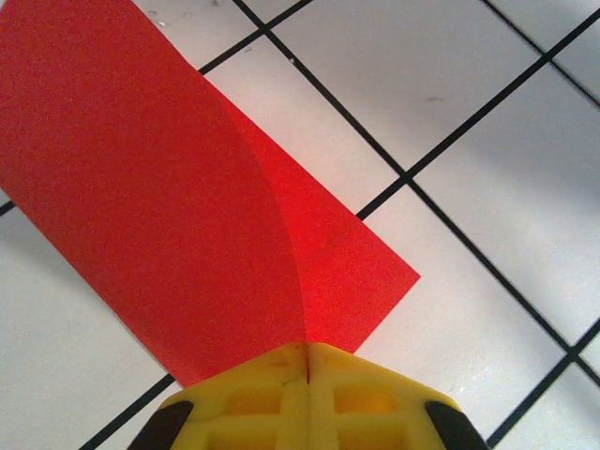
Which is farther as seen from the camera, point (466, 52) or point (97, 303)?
point (466, 52)

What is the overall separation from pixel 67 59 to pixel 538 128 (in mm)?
222

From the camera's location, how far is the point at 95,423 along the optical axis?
5.47 inches

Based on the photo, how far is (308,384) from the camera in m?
0.07

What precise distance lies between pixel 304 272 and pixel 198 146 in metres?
0.07

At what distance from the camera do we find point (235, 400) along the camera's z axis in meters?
0.07

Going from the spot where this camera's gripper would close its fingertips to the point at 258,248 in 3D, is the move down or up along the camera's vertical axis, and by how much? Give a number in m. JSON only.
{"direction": "up", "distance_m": 0.025}

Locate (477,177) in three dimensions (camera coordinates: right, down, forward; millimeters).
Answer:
(81, -22, 167)

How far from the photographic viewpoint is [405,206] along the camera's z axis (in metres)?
0.16

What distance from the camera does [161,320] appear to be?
0.15 meters

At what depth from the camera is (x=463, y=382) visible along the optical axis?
14.7 cm

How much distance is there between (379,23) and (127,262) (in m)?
0.16

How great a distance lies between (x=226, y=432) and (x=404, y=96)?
0.533ft

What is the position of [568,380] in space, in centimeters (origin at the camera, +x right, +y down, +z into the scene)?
(11.0, 6.2, 14.9)

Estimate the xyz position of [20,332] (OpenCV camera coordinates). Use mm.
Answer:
(-110, 42, 145)

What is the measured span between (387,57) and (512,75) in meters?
0.06

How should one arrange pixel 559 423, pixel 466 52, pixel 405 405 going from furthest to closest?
1. pixel 466 52
2. pixel 559 423
3. pixel 405 405

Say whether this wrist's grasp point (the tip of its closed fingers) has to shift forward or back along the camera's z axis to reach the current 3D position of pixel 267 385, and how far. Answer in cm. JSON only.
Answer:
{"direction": "back", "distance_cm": 2.2}

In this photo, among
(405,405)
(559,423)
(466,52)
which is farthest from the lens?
(466,52)

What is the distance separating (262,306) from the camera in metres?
0.15

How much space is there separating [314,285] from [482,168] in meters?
0.09

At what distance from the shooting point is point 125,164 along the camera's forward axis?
16.0cm

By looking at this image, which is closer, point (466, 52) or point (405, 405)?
point (405, 405)

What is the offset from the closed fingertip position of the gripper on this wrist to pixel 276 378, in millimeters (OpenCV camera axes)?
(-6, -4, -21)

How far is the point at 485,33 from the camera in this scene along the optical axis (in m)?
0.18

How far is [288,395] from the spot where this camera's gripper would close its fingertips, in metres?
0.03

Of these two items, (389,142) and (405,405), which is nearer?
(405,405)
